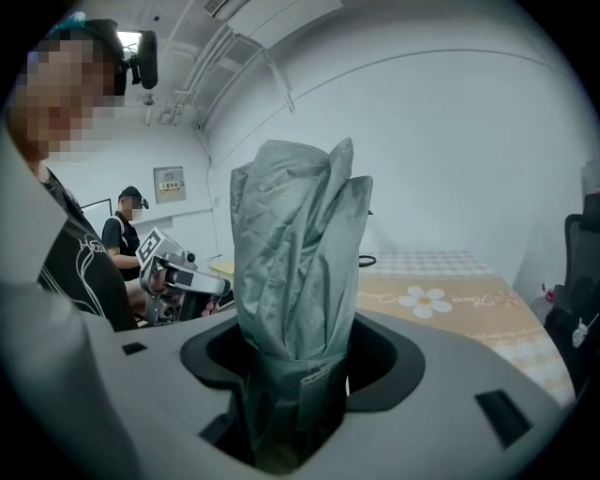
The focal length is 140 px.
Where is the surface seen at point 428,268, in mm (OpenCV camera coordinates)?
(572, 140, 496)

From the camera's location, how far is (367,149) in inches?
27.74

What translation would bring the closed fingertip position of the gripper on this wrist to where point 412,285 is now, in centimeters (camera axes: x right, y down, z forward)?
(43.1, 12.9, 33.0)

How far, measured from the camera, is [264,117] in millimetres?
1001

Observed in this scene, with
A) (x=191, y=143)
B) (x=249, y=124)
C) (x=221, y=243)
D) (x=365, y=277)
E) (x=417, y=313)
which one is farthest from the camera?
(x=221, y=243)

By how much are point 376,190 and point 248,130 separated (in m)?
1.271

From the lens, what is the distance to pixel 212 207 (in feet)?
5.858

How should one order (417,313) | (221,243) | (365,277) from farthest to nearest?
(221,243) → (365,277) → (417,313)

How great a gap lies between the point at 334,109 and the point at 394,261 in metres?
0.997

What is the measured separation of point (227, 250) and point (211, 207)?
25.77 inches

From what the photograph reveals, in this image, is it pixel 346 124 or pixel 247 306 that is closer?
pixel 247 306

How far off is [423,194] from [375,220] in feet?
1.028

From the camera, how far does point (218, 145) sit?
1435mm

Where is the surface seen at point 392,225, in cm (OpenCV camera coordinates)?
(54.4, -7.0, 75.4)

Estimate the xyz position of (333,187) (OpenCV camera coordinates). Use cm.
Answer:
(1.9, -2.9, 8.0)

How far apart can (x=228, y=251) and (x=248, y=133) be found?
1.532 meters

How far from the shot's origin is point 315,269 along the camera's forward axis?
0.230 feet

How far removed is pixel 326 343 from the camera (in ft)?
0.221

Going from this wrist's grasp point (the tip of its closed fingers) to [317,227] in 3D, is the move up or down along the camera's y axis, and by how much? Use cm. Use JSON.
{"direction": "up", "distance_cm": 5.8}

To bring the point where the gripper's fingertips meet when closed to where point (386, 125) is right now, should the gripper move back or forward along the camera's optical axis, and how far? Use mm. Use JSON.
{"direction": "forward", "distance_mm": 480}

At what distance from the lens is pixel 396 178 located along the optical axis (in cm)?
66.5

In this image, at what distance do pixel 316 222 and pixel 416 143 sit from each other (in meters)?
0.890

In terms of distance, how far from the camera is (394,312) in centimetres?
35.5

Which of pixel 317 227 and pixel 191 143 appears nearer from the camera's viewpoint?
pixel 317 227

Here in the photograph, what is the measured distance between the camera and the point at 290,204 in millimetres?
78

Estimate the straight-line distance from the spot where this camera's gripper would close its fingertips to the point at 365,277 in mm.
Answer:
584

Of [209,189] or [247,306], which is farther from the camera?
[209,189]
